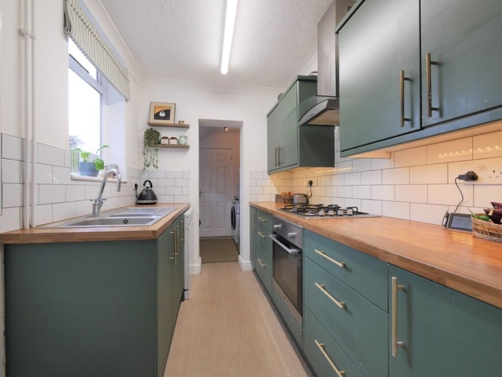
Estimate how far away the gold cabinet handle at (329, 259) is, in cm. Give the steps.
Endpoints: (314, 250), (345, 266)
Real size ≈ 15.7 cm
Size in pixels = √((345 − 314)² + (266 − 250)²) = 35 px
Focal length ≈ 200 px
Distance = focal length × real size / size in pixels = 200 × 15.7 / 35 = 89.7 cm
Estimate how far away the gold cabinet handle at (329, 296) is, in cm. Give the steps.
Endpoints: (314, 283), (344, 307)
Real size ≈ 17.4 cm
Size in pixels = √((344 − 314)² + (307 − 283)²) = 38 px
Distance = focal length × real size / size in pixels = 200 × 17.4 / 38 = 91.6 cm
